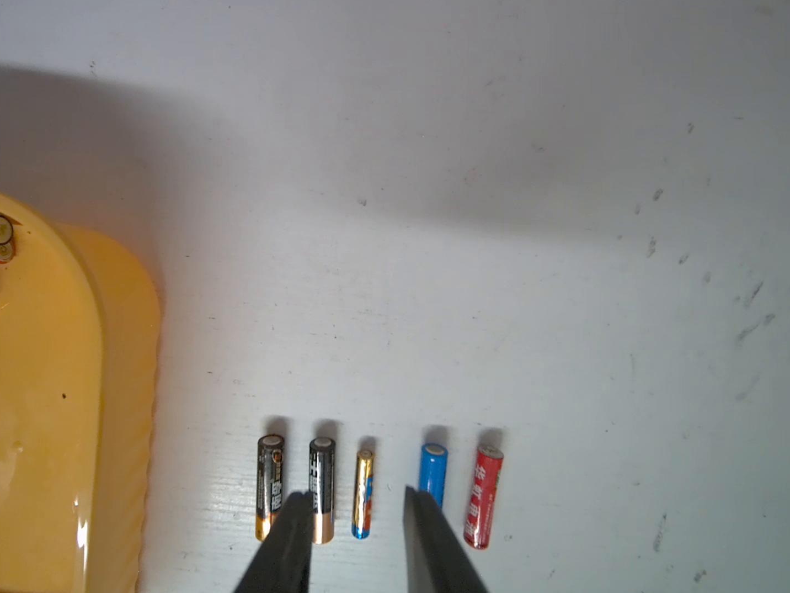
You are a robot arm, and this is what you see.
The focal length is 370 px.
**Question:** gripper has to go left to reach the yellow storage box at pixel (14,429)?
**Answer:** Yes.

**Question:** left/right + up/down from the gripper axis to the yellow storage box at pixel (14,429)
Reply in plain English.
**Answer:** To center the yellow storage box at pixel (14,429) on the tool axis, the gripper moves 7.1 in left and 2.2 in down.

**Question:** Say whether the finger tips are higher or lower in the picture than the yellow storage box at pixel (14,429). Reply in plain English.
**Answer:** In the picture, the finger tips appear lower than the yellow storage box at pixel (14,429).

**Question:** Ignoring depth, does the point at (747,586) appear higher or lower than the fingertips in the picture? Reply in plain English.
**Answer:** The point at (747,586) is lower in the picture.

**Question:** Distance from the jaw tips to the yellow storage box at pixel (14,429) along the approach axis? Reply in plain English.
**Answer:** The fingertips would draw level with the yellow storage box at pixel (14,429) after a forward move of 3.2 in.

